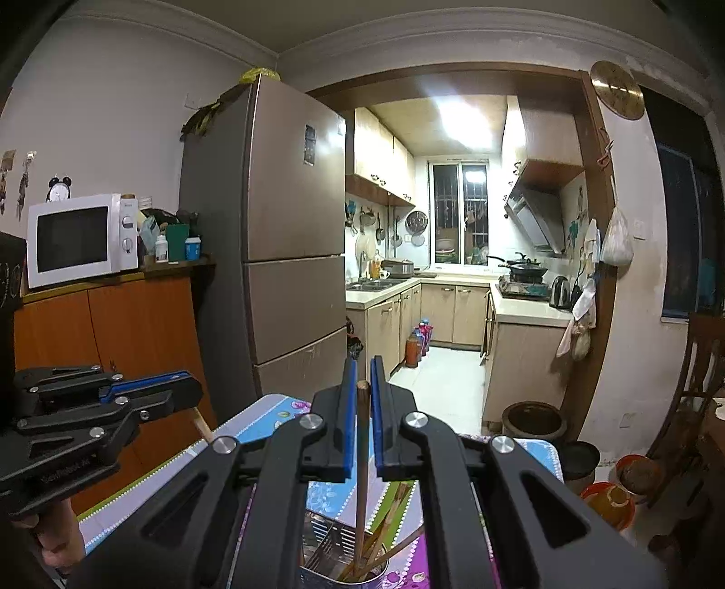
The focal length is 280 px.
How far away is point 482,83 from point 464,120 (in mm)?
1126

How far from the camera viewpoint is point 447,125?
2.186m

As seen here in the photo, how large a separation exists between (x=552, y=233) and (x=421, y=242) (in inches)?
72.86

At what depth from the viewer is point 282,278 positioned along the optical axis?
3.126ft

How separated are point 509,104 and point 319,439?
7.438 ft

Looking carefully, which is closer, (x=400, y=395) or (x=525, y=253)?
(x=400, y=395)

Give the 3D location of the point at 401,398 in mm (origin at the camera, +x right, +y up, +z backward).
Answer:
(13, -34, -92)

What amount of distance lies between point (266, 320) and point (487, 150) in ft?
10.162

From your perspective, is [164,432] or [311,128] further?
[311,128]

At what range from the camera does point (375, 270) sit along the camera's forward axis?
2989 mm

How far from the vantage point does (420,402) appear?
1993mm

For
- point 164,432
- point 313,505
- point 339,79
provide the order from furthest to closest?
point 339,79 → point 164,432 → point 313,505

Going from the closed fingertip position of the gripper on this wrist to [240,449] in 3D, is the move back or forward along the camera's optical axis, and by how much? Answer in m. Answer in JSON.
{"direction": "back", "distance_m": 0.064}

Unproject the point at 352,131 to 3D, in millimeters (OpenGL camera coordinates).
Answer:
(-80, 1210, -1740)

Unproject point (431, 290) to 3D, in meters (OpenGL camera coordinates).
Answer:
(0.743, 0.103, -2.998)

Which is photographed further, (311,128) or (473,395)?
(473,395)

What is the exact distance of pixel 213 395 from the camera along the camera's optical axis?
1.112 m

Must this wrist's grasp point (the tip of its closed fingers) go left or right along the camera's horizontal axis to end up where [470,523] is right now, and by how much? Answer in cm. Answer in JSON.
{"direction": "right", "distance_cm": 2.1}

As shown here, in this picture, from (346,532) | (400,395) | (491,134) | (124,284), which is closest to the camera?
(400,395)

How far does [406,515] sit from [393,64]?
1.807m

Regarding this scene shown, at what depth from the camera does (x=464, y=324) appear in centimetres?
291.3

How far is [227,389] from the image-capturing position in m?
1.021

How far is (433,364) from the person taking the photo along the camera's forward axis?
267.3cm

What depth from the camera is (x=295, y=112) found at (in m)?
0.868

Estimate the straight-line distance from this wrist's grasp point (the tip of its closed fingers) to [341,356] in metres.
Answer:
1.233

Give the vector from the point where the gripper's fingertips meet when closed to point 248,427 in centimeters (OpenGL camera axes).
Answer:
(-28.2, -27.2, -45.5)

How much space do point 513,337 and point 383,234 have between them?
2257 mm
